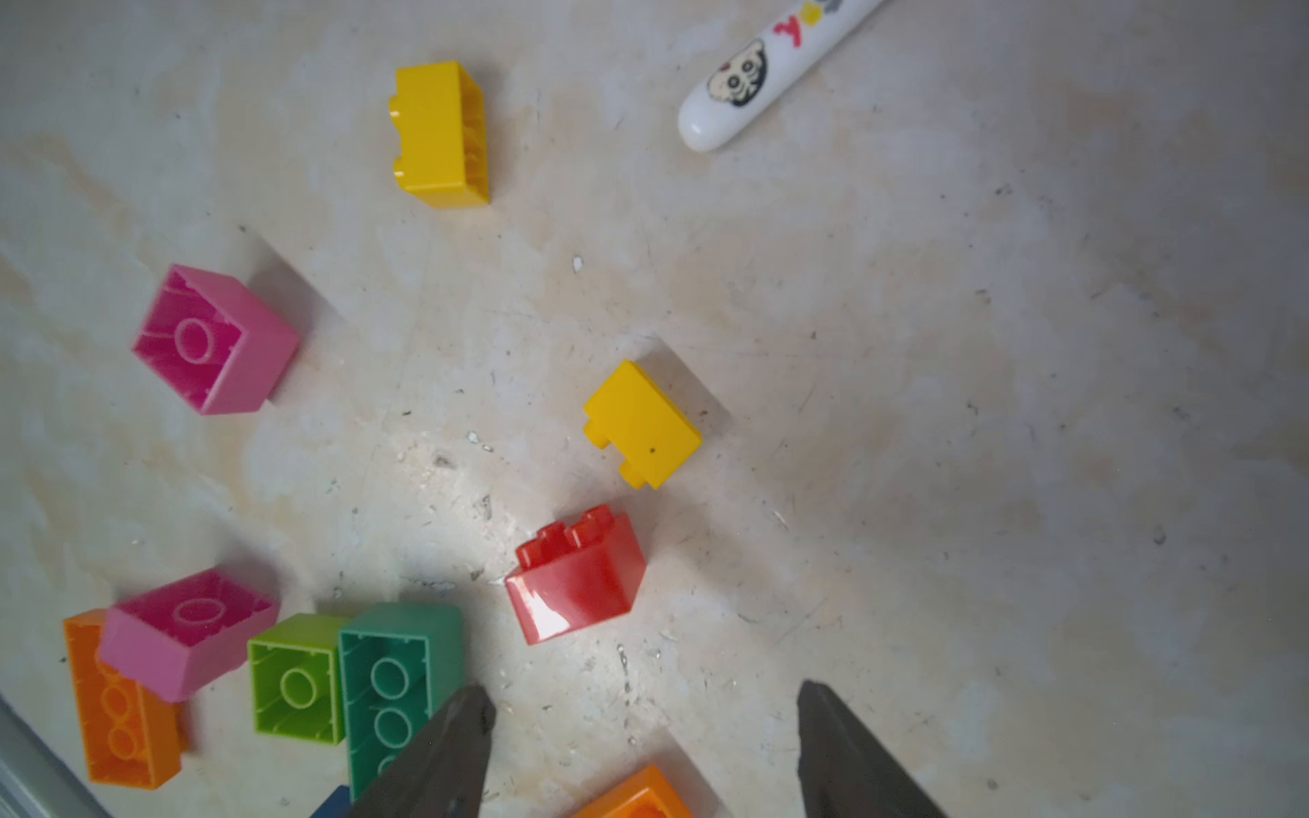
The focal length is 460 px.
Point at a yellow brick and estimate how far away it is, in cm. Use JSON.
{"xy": [438, 114], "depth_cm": 13.2}
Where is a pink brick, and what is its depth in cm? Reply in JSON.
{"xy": [215, 342], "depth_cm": 14.9}
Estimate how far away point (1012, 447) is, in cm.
13.2
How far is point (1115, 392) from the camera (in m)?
0.13
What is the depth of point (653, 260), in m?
0.14
